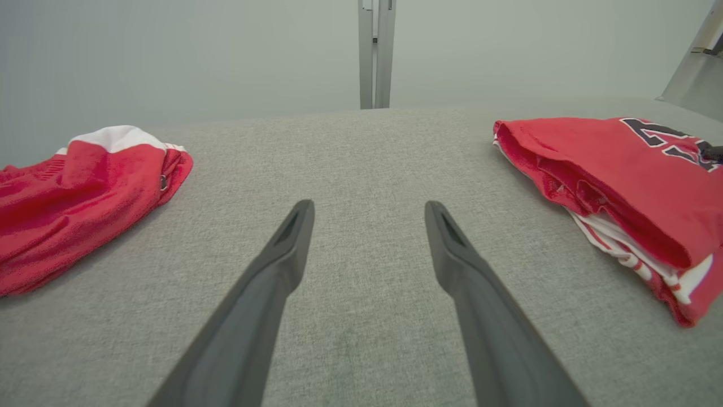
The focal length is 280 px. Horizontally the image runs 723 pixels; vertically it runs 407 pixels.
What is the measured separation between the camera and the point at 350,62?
65.3 cm

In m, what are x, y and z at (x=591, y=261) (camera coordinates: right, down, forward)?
(0.159, 0.046, 0.187)

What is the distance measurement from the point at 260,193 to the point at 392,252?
128 millimetres

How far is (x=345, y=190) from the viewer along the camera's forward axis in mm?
243

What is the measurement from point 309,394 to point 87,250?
0.584 ft

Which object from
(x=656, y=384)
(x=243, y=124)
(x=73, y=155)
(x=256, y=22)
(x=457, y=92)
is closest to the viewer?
(x=656, y=384)

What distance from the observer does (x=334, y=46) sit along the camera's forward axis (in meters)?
0.62

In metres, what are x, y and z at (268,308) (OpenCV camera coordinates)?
(-0.023, 0.028, 0.067)

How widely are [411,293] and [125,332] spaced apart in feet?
0.56

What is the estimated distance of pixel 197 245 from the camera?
0.650ft

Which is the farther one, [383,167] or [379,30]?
[379,30]

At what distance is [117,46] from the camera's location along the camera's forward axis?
0.55 meters

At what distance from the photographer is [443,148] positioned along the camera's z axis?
297mm

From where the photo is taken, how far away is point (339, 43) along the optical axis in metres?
0.62

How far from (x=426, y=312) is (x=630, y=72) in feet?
3.56

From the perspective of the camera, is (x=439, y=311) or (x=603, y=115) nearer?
(x=439, y=311)

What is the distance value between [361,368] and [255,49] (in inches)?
25.97

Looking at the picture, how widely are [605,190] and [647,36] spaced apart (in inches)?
37.08

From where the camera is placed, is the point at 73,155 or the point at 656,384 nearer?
the point at 656,384

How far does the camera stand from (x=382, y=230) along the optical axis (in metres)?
0.21

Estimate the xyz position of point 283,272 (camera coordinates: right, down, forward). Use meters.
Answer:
(-0.022, 0.022, 0.079)

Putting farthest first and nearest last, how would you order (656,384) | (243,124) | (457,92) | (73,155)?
(457,92) > (243,124) > (73,155) > (656,384)

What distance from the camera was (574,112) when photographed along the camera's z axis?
394 mm
